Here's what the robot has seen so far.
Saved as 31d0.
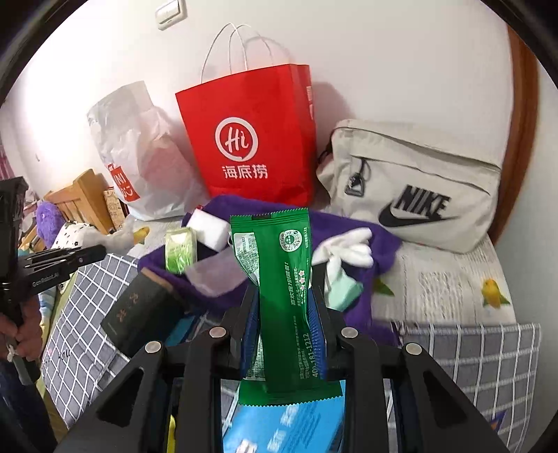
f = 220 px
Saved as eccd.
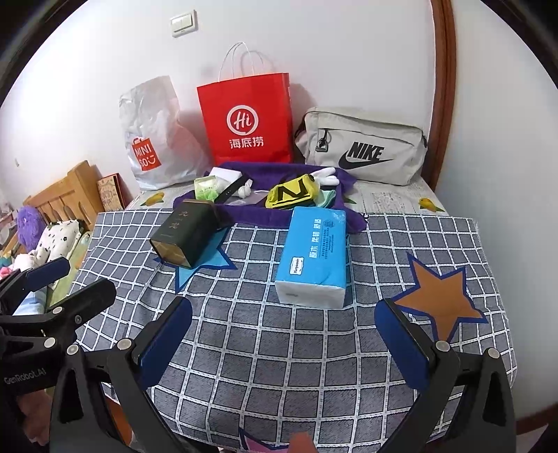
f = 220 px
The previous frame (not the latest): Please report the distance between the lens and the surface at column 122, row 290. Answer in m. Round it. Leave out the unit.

0.31

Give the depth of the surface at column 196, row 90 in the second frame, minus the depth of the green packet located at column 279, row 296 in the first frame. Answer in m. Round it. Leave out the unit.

0.41

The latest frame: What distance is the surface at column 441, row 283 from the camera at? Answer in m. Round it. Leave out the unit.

0.28

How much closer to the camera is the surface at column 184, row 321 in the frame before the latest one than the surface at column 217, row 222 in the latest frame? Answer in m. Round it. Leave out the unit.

0.14

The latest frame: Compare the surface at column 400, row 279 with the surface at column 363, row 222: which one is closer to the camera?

surface at column 400, row 279

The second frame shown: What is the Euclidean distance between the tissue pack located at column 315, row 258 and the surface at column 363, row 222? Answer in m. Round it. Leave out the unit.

0.17

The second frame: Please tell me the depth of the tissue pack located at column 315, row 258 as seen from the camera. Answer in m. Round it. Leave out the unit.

0.27

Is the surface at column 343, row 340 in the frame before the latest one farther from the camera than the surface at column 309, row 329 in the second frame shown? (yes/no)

No.

